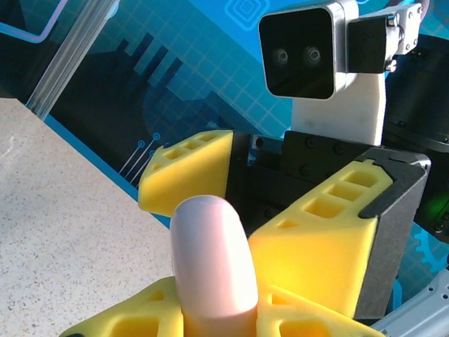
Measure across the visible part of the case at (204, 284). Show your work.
Actual size ≈ 1.9 cm
Endpoints: (177, 289), (255, 276)
Size in the image = √((255 − 177)² + (289 − 276)²) = 79 px
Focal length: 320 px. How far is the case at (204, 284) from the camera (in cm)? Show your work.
Distance = focal length × actual size / size in the image = 320 × 1.9 / 79 = 7.7 cm
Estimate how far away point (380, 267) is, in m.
0.104
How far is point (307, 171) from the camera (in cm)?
16.7
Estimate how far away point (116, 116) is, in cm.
75.7
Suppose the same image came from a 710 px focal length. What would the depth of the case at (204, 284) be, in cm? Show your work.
Distance = focal length × actual size / size in the image = 710 × 1.9 / 79 = 17.1 cm
